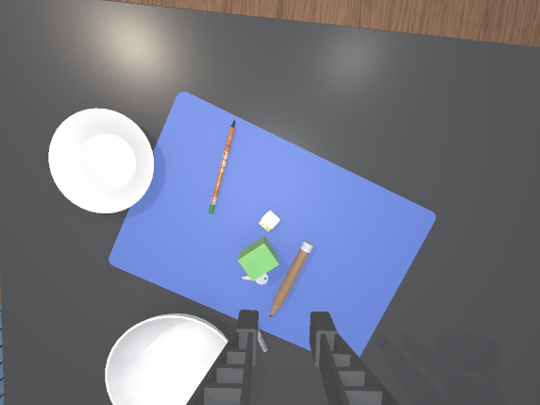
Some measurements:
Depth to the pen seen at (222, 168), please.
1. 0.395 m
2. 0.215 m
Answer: 1.
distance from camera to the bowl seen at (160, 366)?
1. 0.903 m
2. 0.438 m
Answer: 2.
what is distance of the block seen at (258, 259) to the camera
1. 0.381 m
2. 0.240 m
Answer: 1.
